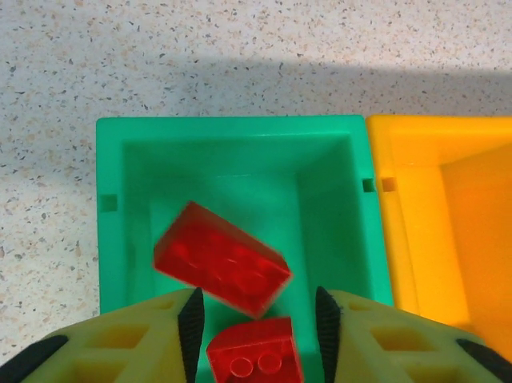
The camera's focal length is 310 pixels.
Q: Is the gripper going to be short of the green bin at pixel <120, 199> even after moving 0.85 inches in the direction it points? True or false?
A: true
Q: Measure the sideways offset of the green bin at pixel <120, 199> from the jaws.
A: left: 55 millimetres
